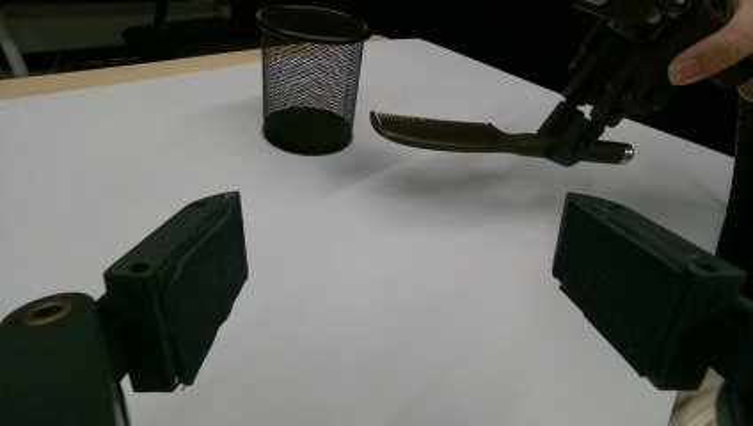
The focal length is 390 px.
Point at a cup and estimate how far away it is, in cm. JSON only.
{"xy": [315, 38], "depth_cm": 27.1}
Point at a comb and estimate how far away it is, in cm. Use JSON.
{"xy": [427, 134], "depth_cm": 28.3}
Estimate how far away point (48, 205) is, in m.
0.243
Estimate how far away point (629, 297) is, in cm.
7.9
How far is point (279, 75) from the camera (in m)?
0.296
